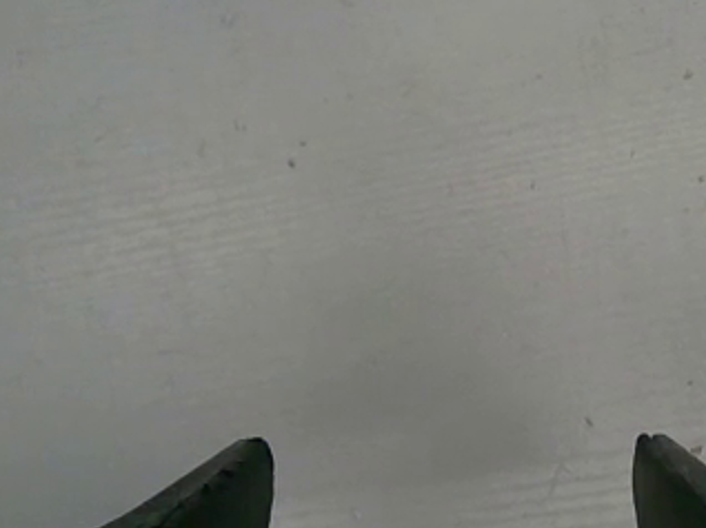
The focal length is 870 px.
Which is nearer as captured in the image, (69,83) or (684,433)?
(684,433)

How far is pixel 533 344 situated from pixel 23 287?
0.146 meters

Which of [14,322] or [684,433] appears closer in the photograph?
[684,433]

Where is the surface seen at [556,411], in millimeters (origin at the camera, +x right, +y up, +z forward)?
(59, -43, 245)

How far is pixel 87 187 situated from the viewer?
0.262 metres

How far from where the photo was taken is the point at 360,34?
25.5cm

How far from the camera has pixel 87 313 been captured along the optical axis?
0.854 ft

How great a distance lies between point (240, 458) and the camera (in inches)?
5.24

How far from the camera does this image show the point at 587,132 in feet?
0.811

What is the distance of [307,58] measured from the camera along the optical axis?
0.842 feet

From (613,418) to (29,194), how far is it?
17.9 centimetres

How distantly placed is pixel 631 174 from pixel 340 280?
9.0 centimetres

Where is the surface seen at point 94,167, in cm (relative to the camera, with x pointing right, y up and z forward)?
(-7.2, 2.7, 26.2)

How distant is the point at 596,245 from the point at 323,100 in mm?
89

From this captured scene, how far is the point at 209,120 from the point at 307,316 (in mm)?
62

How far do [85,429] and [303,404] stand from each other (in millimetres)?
62

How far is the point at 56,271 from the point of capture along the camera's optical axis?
262mm

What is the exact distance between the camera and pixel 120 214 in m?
0.260

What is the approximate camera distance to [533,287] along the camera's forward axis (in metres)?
0.247

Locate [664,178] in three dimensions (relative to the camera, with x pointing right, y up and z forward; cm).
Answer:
(9.1, 2.5, 24.4)
